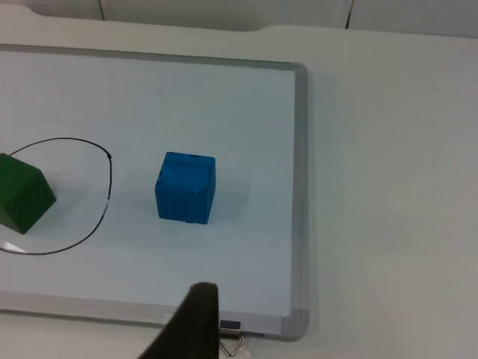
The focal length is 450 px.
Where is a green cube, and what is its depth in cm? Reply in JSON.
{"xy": [27, 196], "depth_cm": 43.1}
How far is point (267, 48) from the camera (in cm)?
65.9
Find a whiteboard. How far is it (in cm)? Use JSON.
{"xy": [143, 106], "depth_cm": 56.8}
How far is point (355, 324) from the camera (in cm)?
39.1
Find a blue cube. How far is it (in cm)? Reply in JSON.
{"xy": [184, 190], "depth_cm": 41.7}
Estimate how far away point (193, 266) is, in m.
0.423
